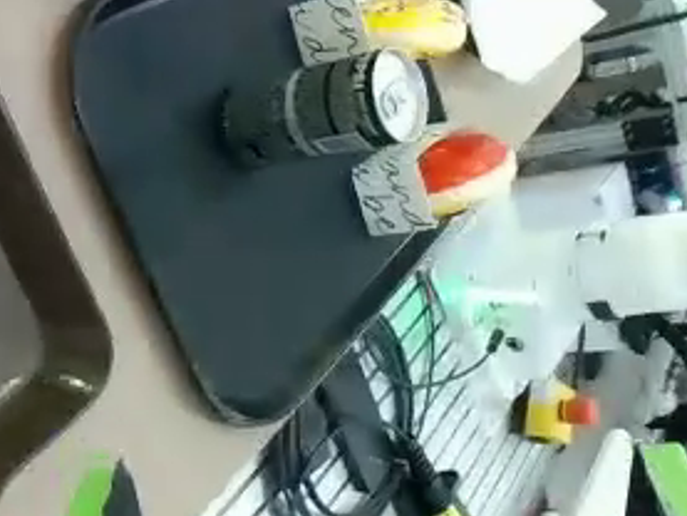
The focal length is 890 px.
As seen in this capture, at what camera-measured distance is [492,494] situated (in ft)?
3.63

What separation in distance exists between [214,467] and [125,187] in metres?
0.16

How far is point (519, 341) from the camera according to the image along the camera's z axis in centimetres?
110.2

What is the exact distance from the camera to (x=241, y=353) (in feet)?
1.70

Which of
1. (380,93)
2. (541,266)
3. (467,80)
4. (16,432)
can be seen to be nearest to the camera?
(16,432)

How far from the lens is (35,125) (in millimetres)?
408

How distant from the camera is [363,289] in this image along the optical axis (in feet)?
2.05

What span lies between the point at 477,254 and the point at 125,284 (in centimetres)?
71.0

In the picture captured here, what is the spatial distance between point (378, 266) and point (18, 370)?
1.016ft

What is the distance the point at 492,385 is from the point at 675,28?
1795 mm

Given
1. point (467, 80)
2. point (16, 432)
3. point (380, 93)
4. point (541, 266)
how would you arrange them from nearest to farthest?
point (16, 432)
point (380, 93)
point (467, 80)
point (541, 266)

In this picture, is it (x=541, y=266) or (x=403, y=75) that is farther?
(x=541, y=266)

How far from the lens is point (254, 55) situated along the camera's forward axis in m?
0.54

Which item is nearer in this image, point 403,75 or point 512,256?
point 403,75

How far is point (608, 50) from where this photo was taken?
8.600 ft

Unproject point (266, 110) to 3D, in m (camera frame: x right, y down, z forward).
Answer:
(-0.045, -0.086, 0.515)

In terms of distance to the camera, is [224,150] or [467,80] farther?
[467,80]

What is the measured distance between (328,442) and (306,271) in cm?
30.0

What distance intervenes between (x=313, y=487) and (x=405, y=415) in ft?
0.55

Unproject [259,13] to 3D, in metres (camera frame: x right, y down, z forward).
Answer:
(-0.054, -0.154, 0.550)

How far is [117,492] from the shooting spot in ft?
0.42

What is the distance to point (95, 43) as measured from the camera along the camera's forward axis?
0.44 metres

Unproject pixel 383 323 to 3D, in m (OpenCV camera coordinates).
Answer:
(0.040, 0.067, 0.909)
